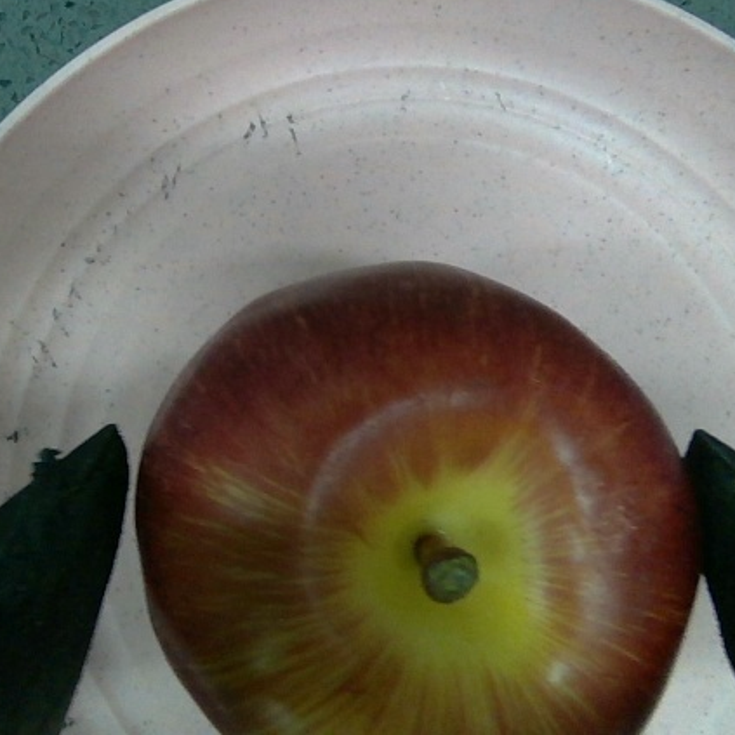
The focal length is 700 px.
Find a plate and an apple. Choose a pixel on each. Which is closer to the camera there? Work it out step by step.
Plate: at (513, 119), depth ~ 16.5 cm
Apple: at (416, 516), depth ~ 7.9 cm
Comparison: 7.9 < 16.5
Closer to the camera: apple
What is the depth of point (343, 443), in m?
0.08
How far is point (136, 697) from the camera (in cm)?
13.8
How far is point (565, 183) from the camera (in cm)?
16.6
